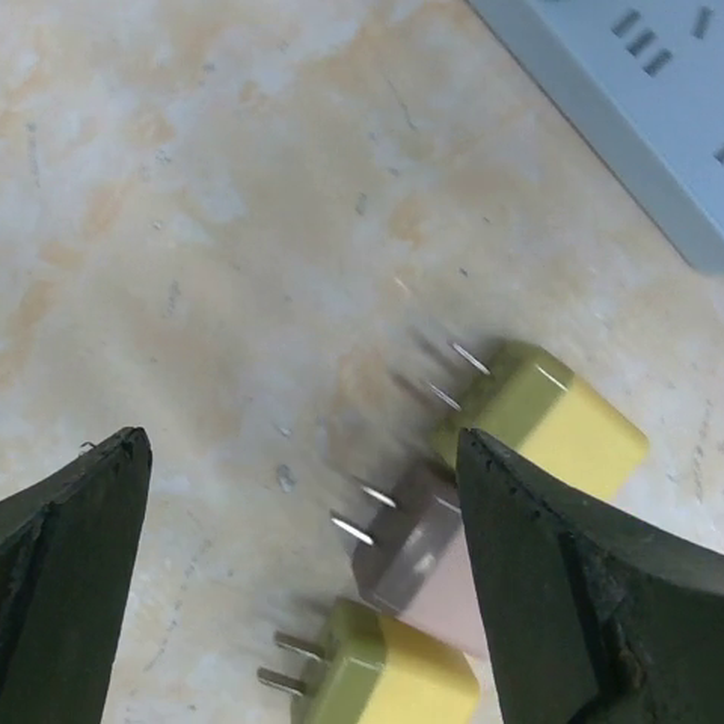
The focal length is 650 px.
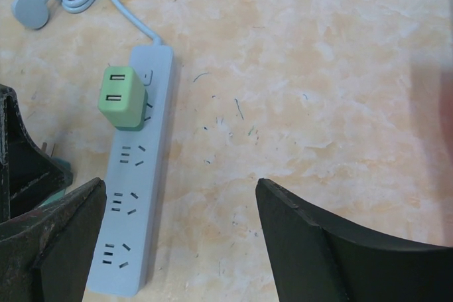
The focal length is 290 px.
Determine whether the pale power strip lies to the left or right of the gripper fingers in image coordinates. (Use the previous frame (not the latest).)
right
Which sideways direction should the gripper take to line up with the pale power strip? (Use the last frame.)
left
